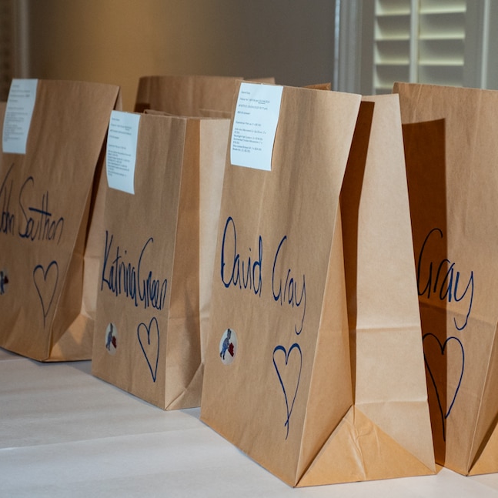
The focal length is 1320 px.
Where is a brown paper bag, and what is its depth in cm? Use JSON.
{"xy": [309, 309], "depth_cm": 114.5}
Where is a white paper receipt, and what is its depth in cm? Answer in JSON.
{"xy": [255, 125], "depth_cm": 122.1}
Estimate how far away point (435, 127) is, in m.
1.20
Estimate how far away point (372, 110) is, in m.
1.14
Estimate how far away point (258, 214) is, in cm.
121.9
